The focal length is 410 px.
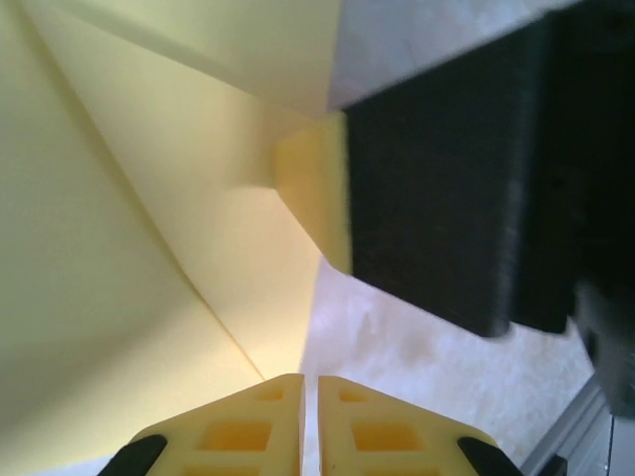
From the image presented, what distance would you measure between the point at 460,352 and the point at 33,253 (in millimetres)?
208

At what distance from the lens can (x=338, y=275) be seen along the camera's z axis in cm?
15.4

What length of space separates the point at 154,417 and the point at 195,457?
0.207 ft

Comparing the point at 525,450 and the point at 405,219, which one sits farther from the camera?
the point at 525,450

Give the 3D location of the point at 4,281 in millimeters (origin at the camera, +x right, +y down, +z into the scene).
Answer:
(-66, 9, 85)

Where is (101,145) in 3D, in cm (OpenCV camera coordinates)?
(-5.0, -2.2, 9.5)

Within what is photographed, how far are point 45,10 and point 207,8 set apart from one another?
39mm

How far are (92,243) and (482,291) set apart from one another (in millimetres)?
86

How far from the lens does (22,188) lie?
8.5cm

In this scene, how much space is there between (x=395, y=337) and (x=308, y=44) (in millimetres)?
124

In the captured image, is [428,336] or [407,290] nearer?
[407,290]

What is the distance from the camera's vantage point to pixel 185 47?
0.106 metres

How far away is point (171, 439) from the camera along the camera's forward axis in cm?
6.2

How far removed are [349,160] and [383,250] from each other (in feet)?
0.060

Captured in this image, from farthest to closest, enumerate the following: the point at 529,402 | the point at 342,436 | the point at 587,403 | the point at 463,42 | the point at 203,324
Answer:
the point at 587,403 → the point at 529,402 → the point at 463,42 → the point at 203,324 → the point at 342,436

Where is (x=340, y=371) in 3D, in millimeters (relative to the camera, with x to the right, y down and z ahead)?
(9, 53, 161)

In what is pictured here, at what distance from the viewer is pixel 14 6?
82 millimetres

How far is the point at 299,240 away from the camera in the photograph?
14.0cm

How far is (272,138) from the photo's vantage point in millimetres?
128

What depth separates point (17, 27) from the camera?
0.270 ft

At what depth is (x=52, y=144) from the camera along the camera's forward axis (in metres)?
0.088

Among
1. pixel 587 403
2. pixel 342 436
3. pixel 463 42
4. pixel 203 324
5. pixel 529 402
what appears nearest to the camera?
pixel 342 436
